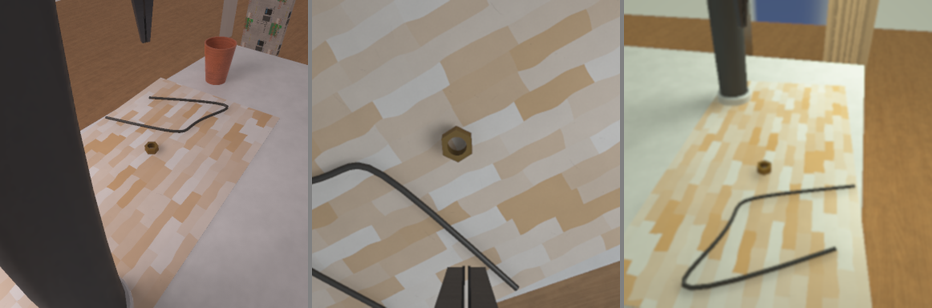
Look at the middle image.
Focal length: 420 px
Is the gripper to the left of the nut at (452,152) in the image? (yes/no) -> No.
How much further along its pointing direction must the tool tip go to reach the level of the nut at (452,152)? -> About 234mm.
